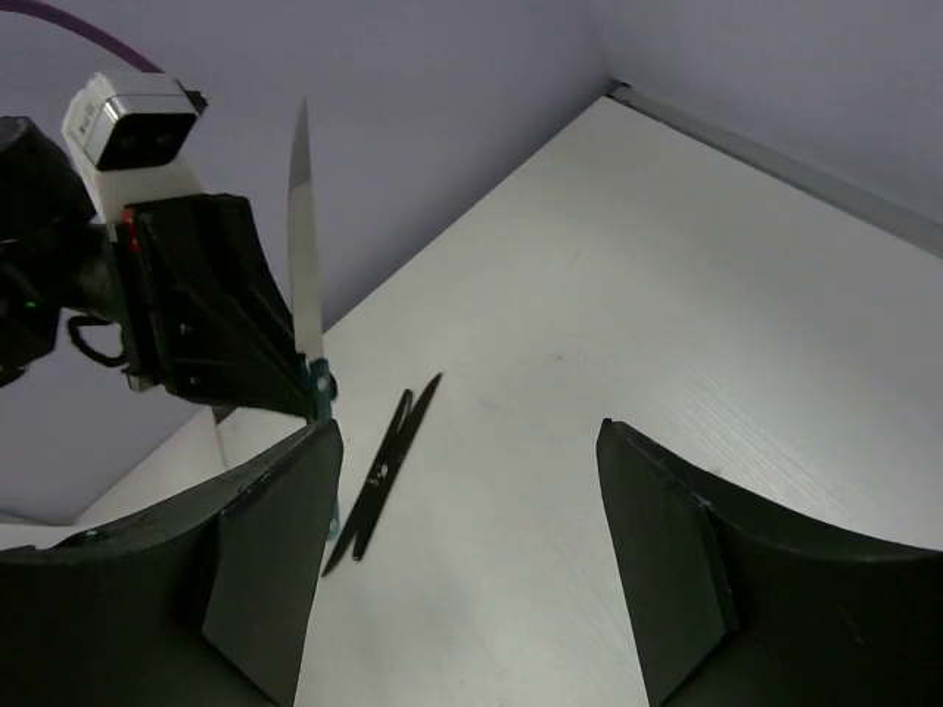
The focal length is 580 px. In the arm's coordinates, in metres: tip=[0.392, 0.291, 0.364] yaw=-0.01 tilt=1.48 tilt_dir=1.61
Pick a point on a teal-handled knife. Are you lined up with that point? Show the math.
Teal-handled knife: pixel (302, 239)
Where the gripper would land if lowered vertically: (690, 642)
Gap right in the image ≈ -0.097 m
Gap up in the image ≈ 0.132 m
Image right, in the arm's axes = (cos(yaw), sin(yaw)) = (cos(-0.01), sin(-0.01)) = (1.000, -0.010)
Image up, in the arm's axes = (-sin(yaw), cos(yaw)) = (0.010, 1.000)
Move = gap right × image right + gap up × image up = -0.097 × (1.000, -0.010) + 0.132 × (0.010, 1.000) = (-0.096, 0.133) m
Target = tip + move = (0.392, 0.291) + (-0.096, 0.133) = (0.296, 0.424) m
Length of the move = √((-0.096)² + 0.133²) = 0.164 m
Lined up (within 0.02 m)? 0.164 ≥ 0.02, so no
